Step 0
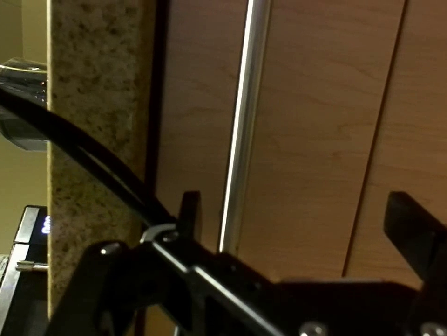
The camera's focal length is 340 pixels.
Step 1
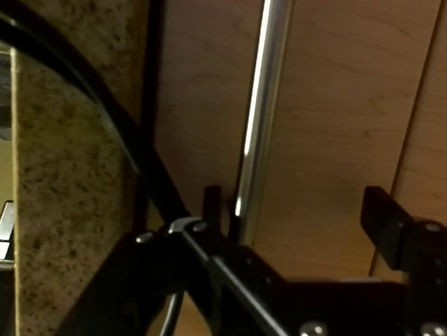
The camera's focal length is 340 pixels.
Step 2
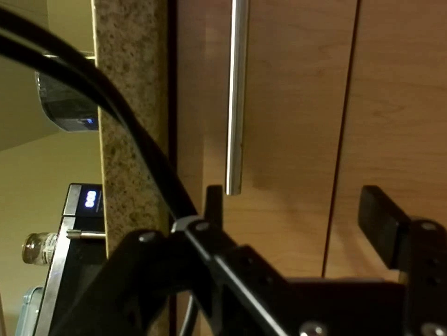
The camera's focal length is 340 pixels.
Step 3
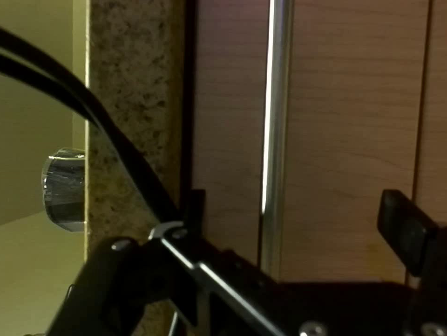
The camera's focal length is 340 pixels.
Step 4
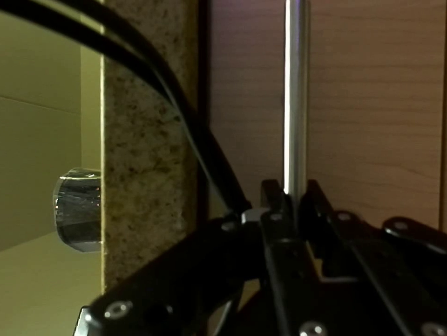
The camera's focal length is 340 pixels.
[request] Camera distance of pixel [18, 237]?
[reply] 357.9 centimeters.
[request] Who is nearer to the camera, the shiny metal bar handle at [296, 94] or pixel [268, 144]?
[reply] The shiny metal bar handle at [296, 94].
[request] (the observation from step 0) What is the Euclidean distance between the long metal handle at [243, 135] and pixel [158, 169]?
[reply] 6.0 centimeters.
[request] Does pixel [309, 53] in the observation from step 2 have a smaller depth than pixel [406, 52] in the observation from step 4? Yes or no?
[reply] No.
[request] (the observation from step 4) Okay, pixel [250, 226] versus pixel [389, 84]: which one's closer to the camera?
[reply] Pixel [250, 226].
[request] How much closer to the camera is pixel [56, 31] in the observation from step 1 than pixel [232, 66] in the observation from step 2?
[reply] 9.9 centimeters.
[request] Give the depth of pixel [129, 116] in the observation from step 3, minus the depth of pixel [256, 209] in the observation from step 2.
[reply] -10.7 centimeters.
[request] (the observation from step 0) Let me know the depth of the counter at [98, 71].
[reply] 15.1 centimeters.
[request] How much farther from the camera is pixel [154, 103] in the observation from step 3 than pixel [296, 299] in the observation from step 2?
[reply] 8.1 centimeters.
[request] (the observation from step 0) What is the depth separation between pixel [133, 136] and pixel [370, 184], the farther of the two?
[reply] 4.0 centimeters.
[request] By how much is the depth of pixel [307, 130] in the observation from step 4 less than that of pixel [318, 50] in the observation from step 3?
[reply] 2.8 centimeters.
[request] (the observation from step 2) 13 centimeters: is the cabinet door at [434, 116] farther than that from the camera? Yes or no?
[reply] Yes.
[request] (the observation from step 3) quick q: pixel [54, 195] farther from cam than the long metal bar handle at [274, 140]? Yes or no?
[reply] Yes.
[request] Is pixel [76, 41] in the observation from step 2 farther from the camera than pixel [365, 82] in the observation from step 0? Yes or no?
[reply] Yes.
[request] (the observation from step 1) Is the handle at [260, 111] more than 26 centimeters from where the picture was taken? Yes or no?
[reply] No.
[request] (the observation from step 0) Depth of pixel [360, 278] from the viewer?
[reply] 21.4 centimeters.
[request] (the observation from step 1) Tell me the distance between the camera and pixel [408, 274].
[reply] 8.9 centimeters.
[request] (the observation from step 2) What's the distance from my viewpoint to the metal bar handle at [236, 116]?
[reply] 22.3 centimeters.
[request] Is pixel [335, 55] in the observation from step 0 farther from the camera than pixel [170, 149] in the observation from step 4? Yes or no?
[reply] Yes.
